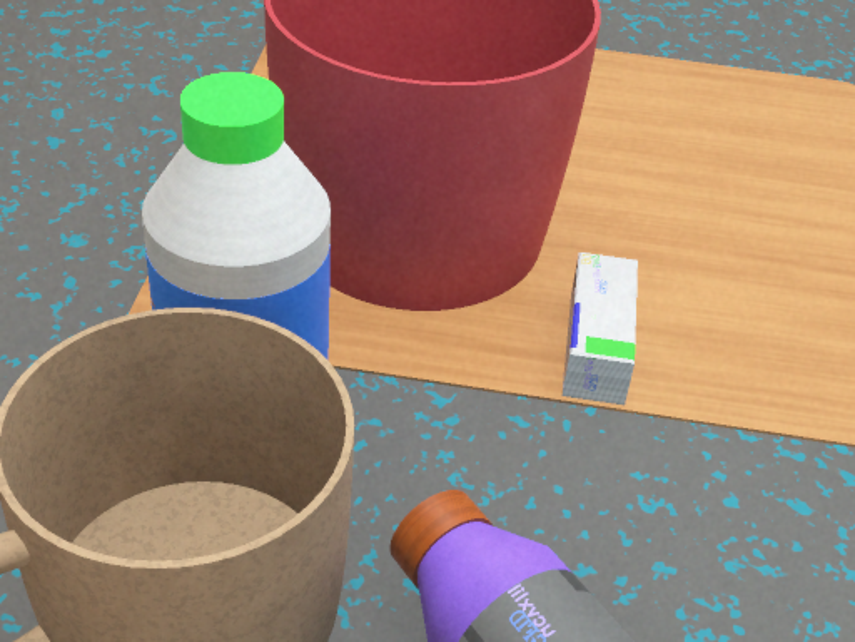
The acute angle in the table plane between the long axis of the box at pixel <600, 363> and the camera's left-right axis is 82°.
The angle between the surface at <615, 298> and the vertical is 90°.
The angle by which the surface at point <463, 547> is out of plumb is 60°.
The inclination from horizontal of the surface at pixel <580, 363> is 88°.
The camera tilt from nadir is 49°.
